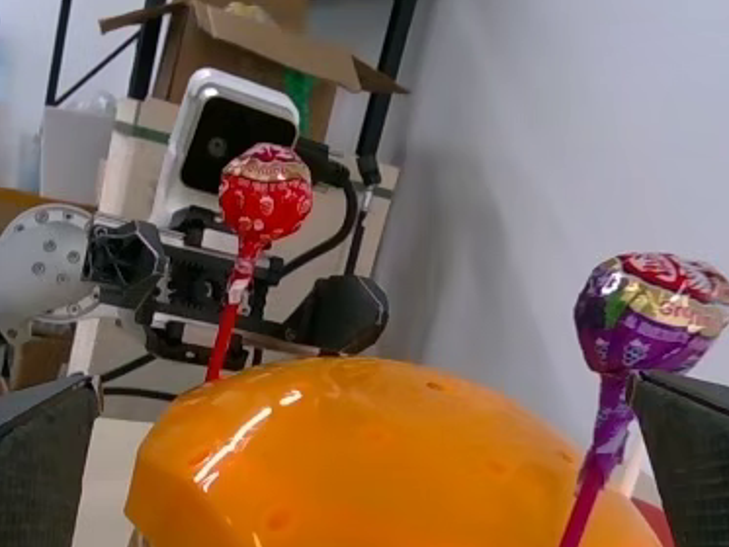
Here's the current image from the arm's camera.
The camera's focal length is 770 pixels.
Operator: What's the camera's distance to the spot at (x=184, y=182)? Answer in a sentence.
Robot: The depth of the spot at (x=184, y=182) is 32.6 cm.
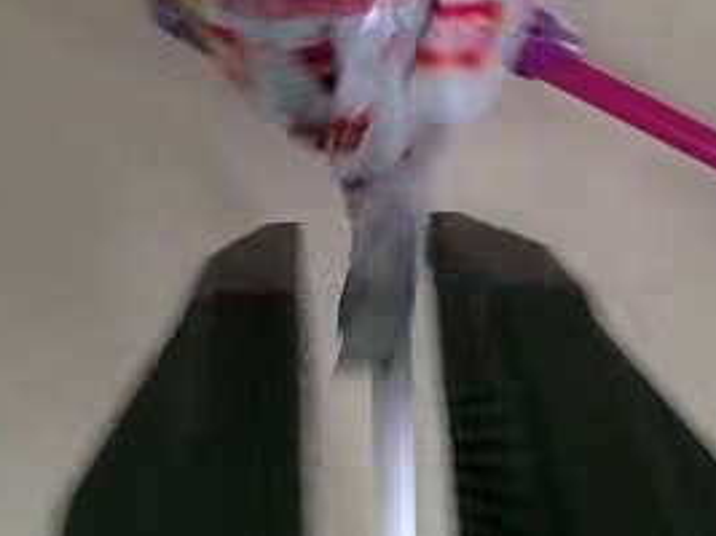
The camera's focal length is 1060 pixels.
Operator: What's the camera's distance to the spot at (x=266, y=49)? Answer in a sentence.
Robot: The depth of the spot at (x=266, y=49) is 9.3 cm.
